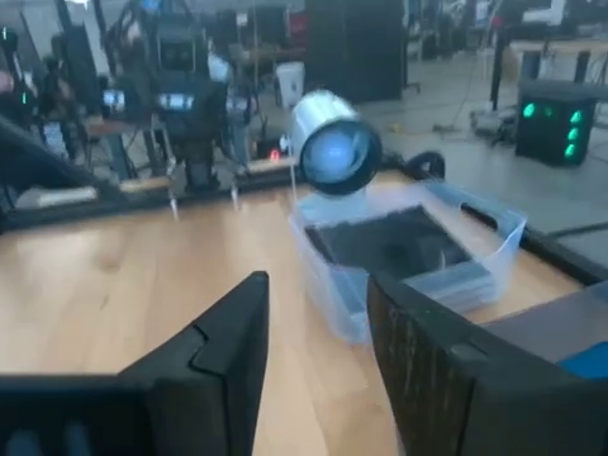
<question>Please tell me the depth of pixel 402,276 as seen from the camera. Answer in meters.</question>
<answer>0.378 meters.</answer>
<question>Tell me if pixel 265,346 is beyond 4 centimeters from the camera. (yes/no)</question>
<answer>Yes.</answer>
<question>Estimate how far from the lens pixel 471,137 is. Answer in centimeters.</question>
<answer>About 409.0 centimeters from the camera.</answer>
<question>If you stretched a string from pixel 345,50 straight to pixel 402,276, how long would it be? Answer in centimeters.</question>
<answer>About 427.2 centimeters apart.</answer>
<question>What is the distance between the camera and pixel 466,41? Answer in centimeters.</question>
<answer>Approximately 428.0 centimeters.</answer>
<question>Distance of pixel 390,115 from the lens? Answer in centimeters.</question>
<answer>433.8 centimeters from the camera.</answer>
